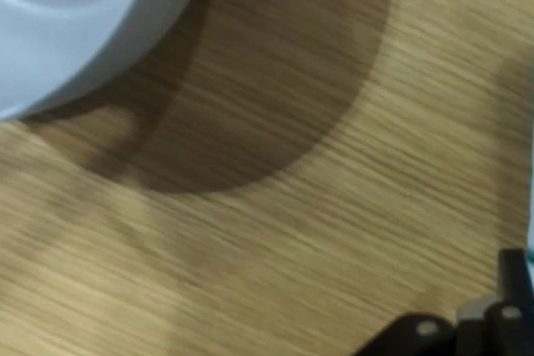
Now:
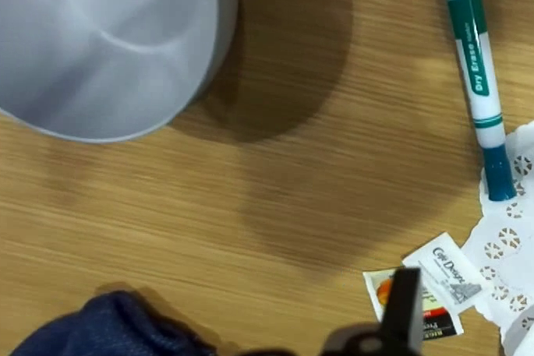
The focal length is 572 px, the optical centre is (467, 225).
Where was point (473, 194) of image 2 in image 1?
hidden
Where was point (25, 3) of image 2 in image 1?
out of view
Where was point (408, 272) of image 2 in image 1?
moved
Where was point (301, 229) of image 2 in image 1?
[205, 345]
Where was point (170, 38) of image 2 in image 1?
[81, 3]
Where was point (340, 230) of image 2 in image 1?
out of view
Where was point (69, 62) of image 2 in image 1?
out of view
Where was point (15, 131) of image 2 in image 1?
out of view
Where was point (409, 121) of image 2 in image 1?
[425, 218]
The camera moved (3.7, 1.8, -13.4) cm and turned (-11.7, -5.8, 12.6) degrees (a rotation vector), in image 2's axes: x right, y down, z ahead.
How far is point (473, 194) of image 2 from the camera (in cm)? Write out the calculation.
In image 1: hidden, so can't triangulate
Depth by eye ≈ 37.6 cm
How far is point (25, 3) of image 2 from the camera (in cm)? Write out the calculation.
In image 1: out of view, so can't triangulate
Depth by eye ≈ 33.1 cm
